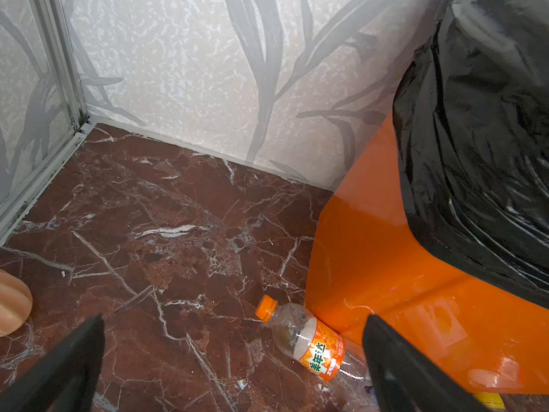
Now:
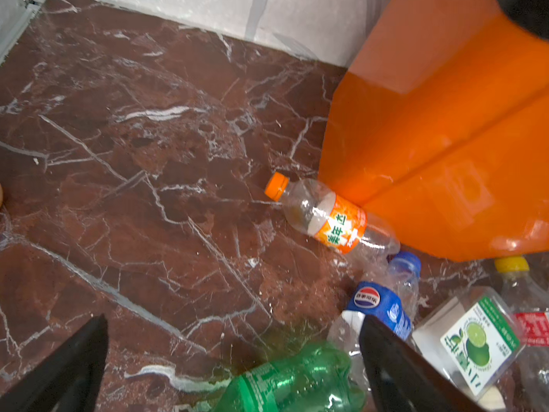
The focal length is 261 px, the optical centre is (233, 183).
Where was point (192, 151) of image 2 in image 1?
[194, 267]
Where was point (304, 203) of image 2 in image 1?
[289, 328]
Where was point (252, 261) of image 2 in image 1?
[241, 383]
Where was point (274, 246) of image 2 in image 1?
[262, 367]
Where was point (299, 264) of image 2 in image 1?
[285, 387]
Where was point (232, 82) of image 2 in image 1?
[233, 203]
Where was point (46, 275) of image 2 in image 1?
hidden
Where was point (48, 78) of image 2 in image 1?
[84, 198]
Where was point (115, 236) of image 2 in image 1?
[120, 350]
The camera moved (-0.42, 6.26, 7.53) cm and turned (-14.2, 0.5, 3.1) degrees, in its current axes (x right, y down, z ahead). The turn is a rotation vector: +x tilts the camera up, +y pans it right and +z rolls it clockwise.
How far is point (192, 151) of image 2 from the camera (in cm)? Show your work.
Match in image 1: (194, 267)
Lens distortion: small, but non-square pixels can throw off triangulation
Depth by eye ≈ 35.5 cm
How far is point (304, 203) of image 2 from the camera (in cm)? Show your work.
Match in image 1: (289, 328)
Lens distortion: small, but non-square pixels can throw off triangulation
Depth by eye ≈ 29.8 cm
